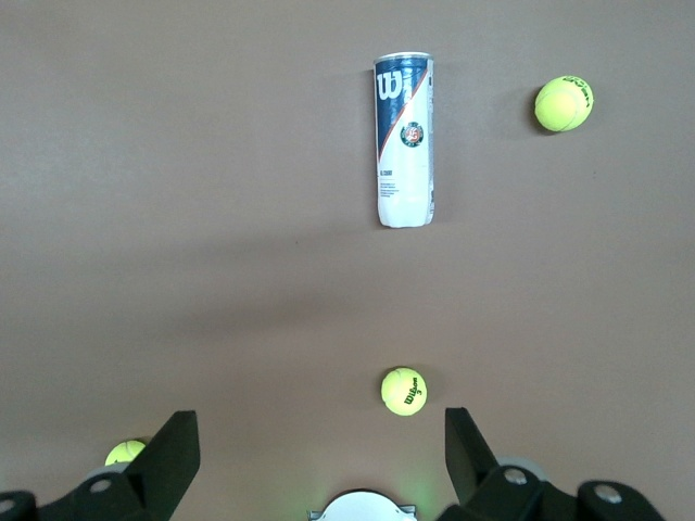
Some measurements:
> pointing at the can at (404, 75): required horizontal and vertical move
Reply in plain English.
7.9 centimeters to the right and 24.1 centimeters up in the tool frame.
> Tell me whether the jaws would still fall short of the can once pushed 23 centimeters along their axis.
Yes
